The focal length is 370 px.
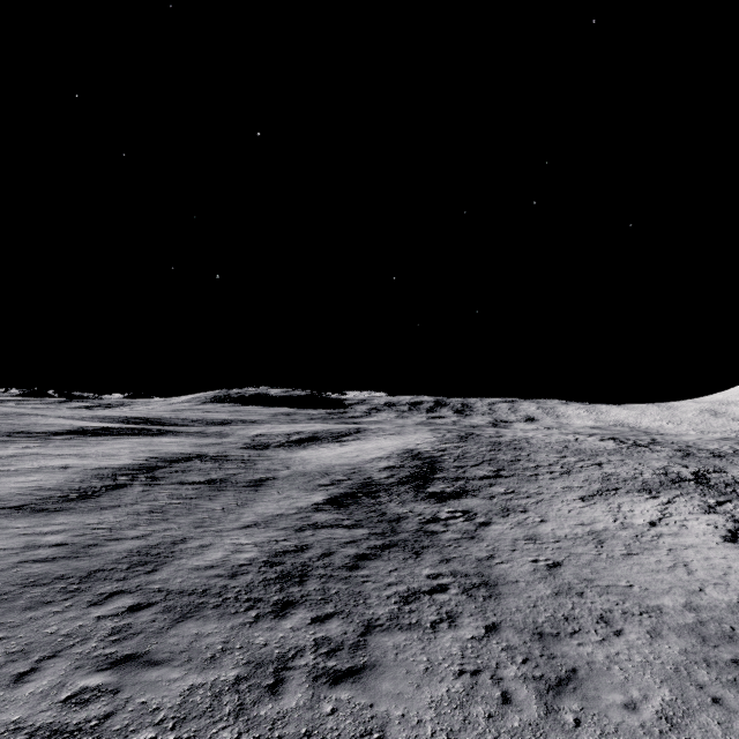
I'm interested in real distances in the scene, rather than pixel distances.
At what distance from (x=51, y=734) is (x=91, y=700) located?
640 millimetres

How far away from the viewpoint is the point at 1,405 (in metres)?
68.2

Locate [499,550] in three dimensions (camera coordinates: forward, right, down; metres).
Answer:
(14.41, 5.06, 7.05)

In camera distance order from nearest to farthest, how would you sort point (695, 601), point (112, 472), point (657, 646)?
1. point (657, 646)
2. point (695, 601)
3. point (112, 472)

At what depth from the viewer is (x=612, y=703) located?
677cm

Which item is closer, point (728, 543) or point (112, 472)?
point (728, 543)

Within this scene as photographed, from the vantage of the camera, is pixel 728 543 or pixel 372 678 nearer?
pixel 372 678

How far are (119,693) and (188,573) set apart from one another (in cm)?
452

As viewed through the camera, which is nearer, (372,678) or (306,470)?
(372,678)

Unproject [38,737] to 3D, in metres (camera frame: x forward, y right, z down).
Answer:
(5.07, -4.54, 5.05)

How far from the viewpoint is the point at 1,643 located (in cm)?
686

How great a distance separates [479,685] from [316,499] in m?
13.7

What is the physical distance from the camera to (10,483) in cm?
1788

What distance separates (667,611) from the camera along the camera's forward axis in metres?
10.2

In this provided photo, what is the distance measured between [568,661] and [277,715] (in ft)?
20.1

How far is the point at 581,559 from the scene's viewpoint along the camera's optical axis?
1380 centimetres

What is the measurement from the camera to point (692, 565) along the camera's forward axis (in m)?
13.6

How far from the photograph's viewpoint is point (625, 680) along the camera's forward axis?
7.43 m

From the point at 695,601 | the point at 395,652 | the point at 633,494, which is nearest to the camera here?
the point at 395,652

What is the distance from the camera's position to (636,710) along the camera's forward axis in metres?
6.65

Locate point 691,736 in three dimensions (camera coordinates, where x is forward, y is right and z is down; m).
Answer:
(6.17, 5.37, 6.12)

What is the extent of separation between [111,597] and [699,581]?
17.5m

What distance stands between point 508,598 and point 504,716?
470 centimetres
